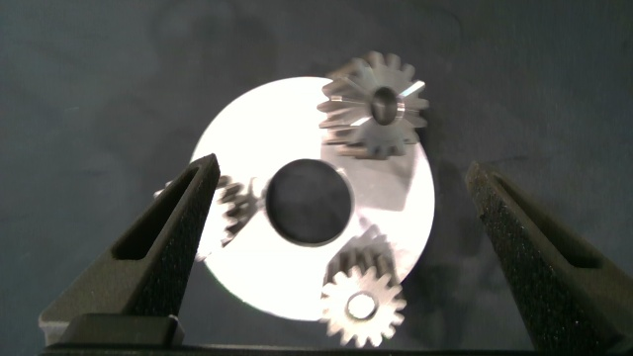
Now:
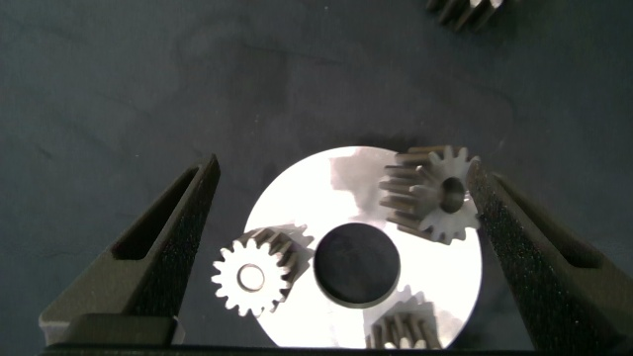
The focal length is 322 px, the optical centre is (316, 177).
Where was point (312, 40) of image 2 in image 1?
out of view
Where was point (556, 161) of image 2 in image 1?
[506, 80]
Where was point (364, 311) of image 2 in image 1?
[319, 250]
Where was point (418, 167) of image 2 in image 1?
[346, 78]
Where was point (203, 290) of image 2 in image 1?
hidden
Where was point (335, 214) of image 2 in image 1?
[283, 151]
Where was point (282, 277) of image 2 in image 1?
[226, 215]
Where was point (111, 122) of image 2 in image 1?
[41, 73]
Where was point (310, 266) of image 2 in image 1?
[260, 208]
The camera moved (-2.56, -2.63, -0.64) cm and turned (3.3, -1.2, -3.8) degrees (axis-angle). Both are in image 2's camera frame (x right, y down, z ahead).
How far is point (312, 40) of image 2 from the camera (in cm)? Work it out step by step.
Match in image 1: out of view, so can't triangulate
Depth by eye ≈ 18.9 cm
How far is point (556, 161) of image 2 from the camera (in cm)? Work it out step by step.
Match in image 1: (506, 80)
Lens distortion: small
Without the rotation = (506, 80) rotated by (-3.3, 1.2, 3.8) degrees = (518, 112)
Shift in y = 112 - 161 = -49 px
Pixels from centre = 112 - 177 = -65 px
Depth = (focal length * move down - pixels from centre * move ahead) / shift = (322 * (-2.63) - (-65) * (-0.64)) / (-49) = (-846.86 - 41.6) / (-49) = -888.46 / (-49) = 18.1 cm
